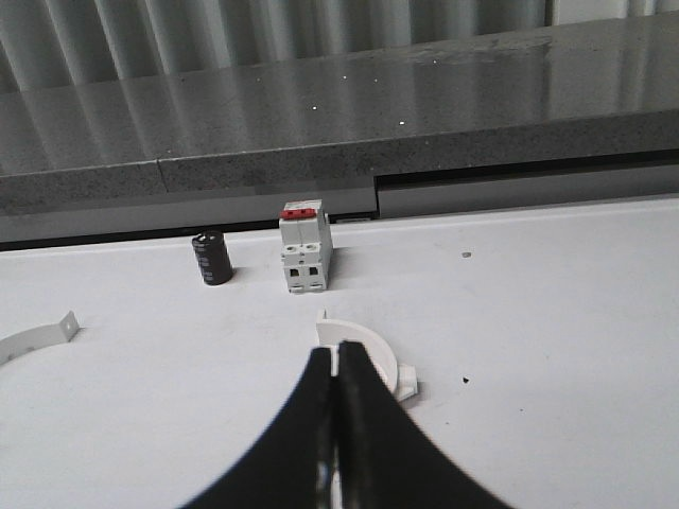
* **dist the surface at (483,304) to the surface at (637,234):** 18 centimetres.
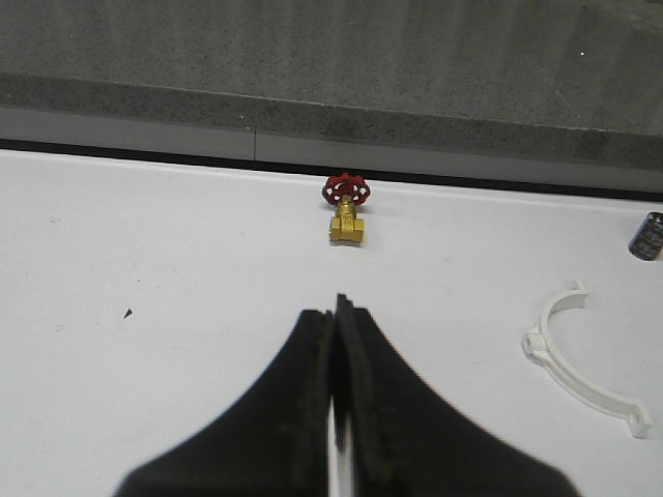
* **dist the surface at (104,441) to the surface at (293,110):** 36 centimetres.
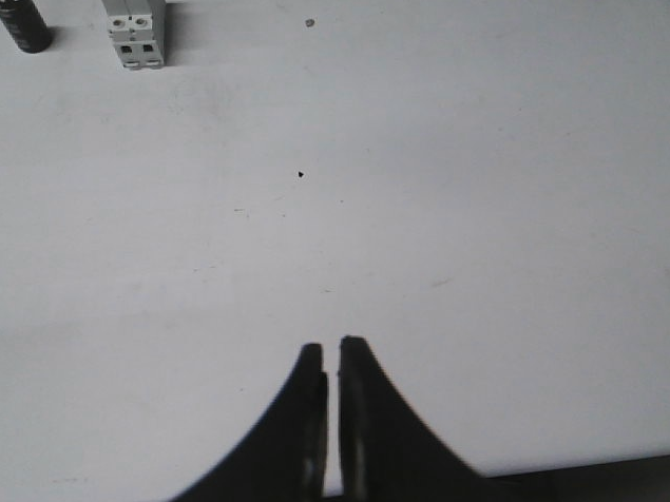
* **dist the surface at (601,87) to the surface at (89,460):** 50 centimetres.
